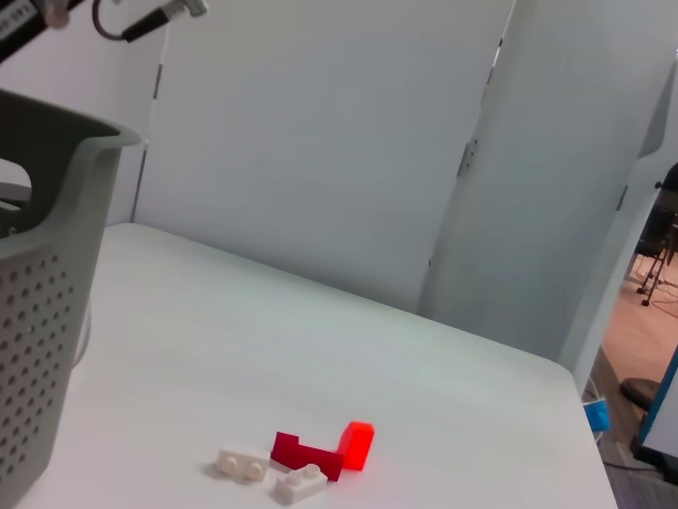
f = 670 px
Determine whether pixel (551, 128) is located at a distance greater than 42 centimeters from the camera. yes
Camera distance of pixel (675, 283)? Tell me briefly. Roughly 556.1 centimeters from the viewpoint.
What depth would a depth sensor at the camera report for pixel (370, 154)? Tell me briefly. Close to 84.4 centimeters.
Give the depth of pixel (607, 107) relative to the camera. Answer in a sentence. The camera is 86.7 centimeters from pixel (607, 107).
